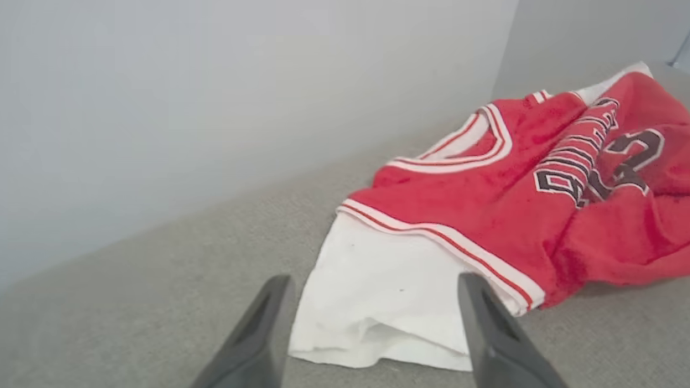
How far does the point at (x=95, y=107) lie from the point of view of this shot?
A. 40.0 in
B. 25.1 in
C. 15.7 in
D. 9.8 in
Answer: C.
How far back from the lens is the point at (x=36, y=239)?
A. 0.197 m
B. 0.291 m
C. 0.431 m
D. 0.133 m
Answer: C.
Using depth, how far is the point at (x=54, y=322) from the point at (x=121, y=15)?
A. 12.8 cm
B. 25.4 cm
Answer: B.
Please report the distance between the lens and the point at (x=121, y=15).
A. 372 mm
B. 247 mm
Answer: A.
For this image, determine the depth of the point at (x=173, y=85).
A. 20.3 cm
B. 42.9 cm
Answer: B.
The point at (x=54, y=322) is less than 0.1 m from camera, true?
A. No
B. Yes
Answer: A.
